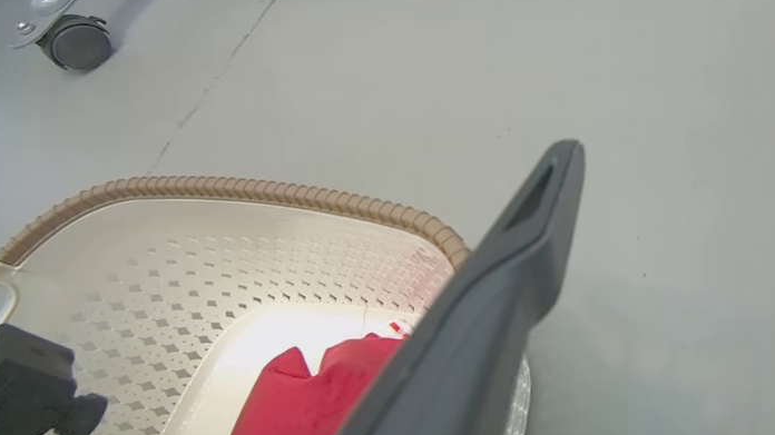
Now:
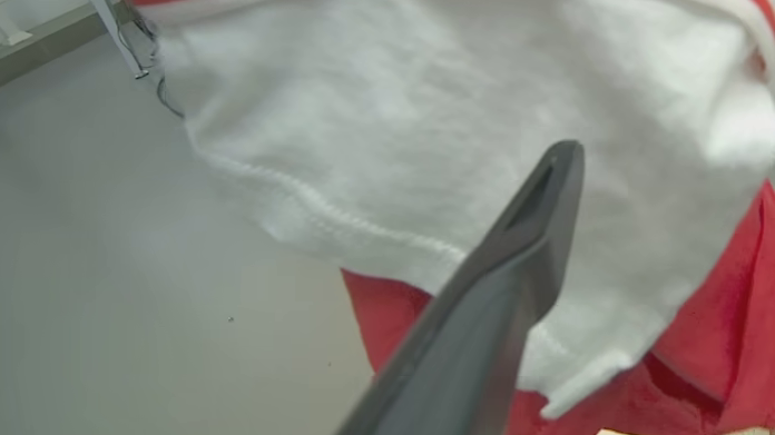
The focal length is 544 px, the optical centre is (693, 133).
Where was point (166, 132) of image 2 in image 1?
out of view
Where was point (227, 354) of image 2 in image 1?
out of view
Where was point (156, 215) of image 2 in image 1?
out of view
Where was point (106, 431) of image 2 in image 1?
out of view
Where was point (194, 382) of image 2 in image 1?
out of view
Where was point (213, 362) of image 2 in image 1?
out of view
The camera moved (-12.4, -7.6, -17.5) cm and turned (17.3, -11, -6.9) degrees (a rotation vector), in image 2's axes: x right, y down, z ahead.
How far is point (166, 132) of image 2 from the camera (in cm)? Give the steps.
In image 1: out of view, so can't triangulate
Depth by eye ≈ 125.7 cm
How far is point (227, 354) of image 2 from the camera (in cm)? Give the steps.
In image 1: out of view, so can't triangulate
Depth by eye ≈ 71.5 cm
